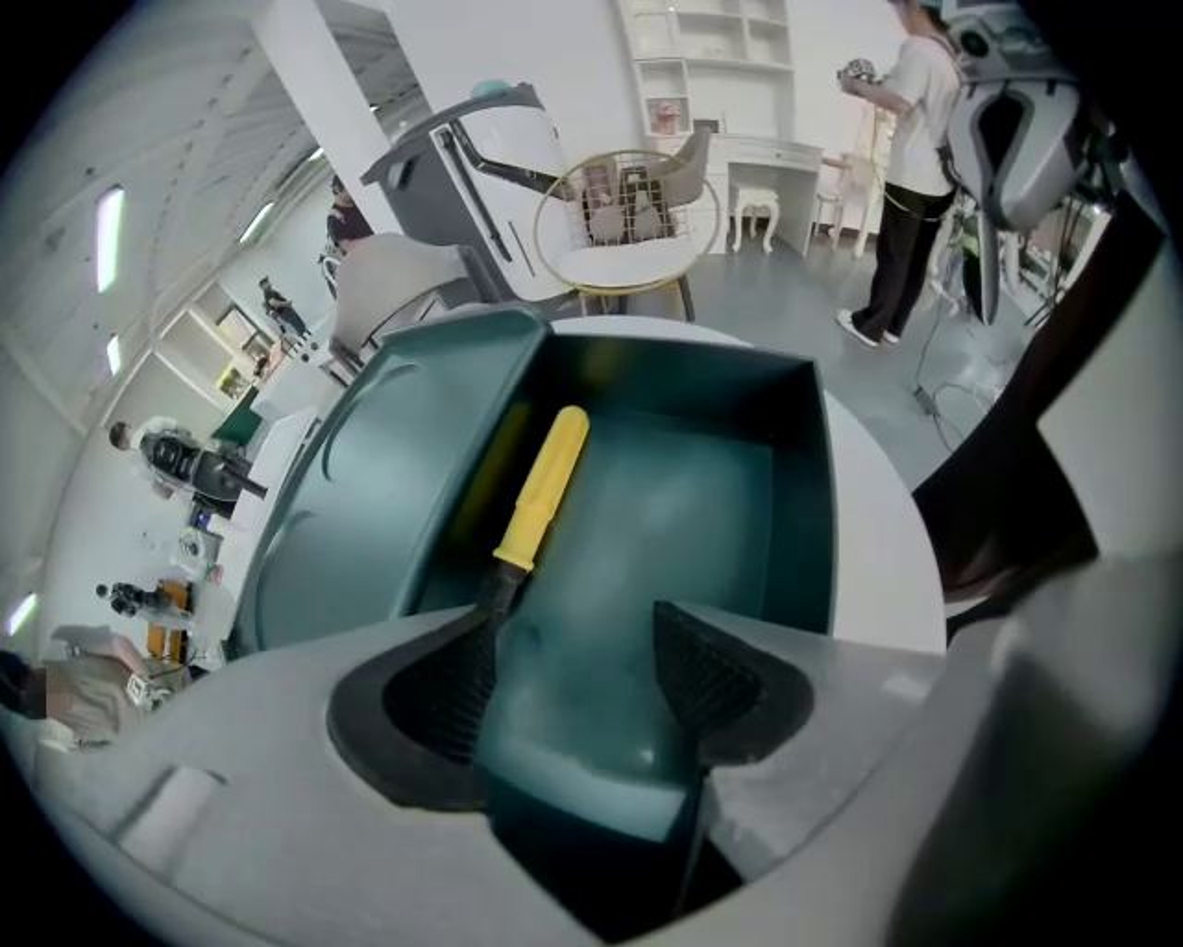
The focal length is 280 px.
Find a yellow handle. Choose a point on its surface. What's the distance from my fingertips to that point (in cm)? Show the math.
Where the fingertips would meet: pixel (602, 596), depth: about 11.0 cm
Yellow handle: pixel (544, 485), depth: about 14.0 cm
Ahead = object depth - fingertip depth = 14.0 - 11.0 = 3.0 cm
Right of the fingertips: about -2.8 cm
Down from the fingertips: about -4.5 cm
Total distance = sqrt(ahead^2 + right^2 + down^2) = sqrt(3.0^2 + (-2.8)^2 + (-4.5)^2) = 6.1 cm
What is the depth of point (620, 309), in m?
1.174
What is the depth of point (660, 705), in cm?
10.1
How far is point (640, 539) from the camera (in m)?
0.136
